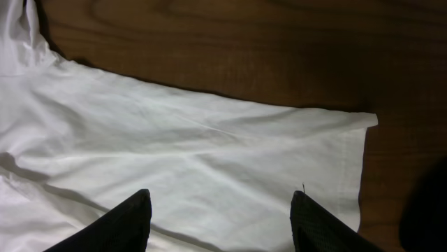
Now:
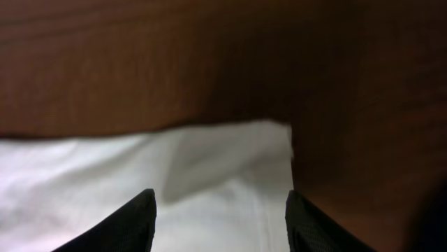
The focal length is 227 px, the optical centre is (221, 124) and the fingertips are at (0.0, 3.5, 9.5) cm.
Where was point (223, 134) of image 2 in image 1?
[336, 115]
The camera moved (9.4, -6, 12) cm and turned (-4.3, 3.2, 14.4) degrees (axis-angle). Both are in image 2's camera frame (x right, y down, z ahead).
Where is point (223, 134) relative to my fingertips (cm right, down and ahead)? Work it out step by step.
Match in image 1: (336, 115)
Lens distortion: small
Without the rotation = (336, 115) rotated by (4.3, -3.2, -14.4) degrees = (314, 72)
Parallax in x = 314 - 223 = 91 px
Pixels from centre = 314 - 221 = 93 px
Depth = (focal length * move right - pixels from centre * move ahead) / parallax = (227 * 9.4 - 93 * 12) / 91 = (2133.8 - 1116) / 91 = 1017.8 / 91 = 11.2 cm
Right of the camera = (x - centre x) * depth / focal length = (223 - 221) * 11.2 / 227 = 0.1 cm
Down from the camera = (y - centre y) * depth / focal length = (134 - 124) * 11.2 / 227 = 0.5 cm
From the fingertips = (right, down, depth) - fingertips = (0.1, 0.5, 11.2) - (0.0, 3.5, 9.5) = (0.1, -3.0, 1.7) cm
Would the fingertips close on that exact spot? no
